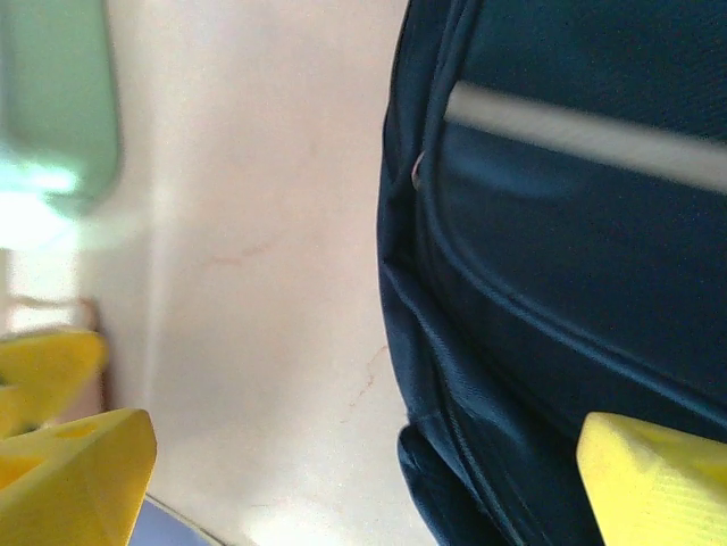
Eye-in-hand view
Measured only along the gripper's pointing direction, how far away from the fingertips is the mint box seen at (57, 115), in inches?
I'd say 11.6 in.

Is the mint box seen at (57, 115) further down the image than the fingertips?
No.

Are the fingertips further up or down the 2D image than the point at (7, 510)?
In the 2D image, the fingertips appear further up.

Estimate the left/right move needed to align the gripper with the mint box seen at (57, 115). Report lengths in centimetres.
Estimate: 24.3 cm to the left.

